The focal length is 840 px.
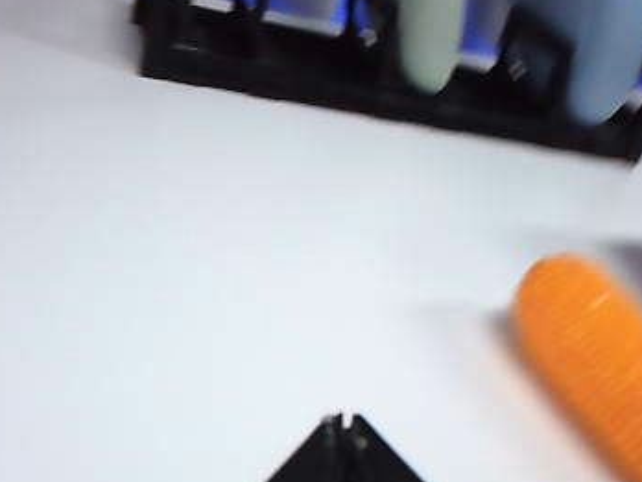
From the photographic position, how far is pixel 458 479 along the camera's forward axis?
303 mm

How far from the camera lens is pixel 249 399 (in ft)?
1.01

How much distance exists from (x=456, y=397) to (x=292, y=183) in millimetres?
179

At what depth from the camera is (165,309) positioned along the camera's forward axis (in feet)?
1.12

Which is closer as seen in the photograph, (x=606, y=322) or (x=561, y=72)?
(x=606, y=322)

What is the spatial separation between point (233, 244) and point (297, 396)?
0.345ft

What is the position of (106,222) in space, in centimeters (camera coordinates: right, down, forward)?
(-9.8, -0.8, 38.6)

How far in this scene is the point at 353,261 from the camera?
1.378 ft

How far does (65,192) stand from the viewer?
39.6 cm

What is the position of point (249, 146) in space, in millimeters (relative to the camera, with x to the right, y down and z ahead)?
(-42, -56, 503)

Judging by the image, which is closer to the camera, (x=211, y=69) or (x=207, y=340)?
(x=207, y=340)

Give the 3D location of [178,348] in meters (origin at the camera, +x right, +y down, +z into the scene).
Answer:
(-0.055, 0.041, 0.322)

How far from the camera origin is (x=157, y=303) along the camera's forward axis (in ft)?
1.12

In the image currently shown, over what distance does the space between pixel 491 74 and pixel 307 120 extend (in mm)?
228

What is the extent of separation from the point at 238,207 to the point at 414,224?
10.4 cm

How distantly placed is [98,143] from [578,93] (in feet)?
1.20

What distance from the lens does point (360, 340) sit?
0.36 meters

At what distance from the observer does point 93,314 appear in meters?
0.33

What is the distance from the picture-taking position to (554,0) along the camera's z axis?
64.7cm

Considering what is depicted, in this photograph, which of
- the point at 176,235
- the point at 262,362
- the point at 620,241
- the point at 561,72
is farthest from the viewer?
the point at 561,72

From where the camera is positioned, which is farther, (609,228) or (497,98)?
(497,98)

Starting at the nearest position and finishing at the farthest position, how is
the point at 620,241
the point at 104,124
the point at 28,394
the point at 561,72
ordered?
the point at 28,394, the point at 104,124, the point at 620,241, the point at 561,72

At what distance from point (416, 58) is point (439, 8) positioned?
0.139 feet
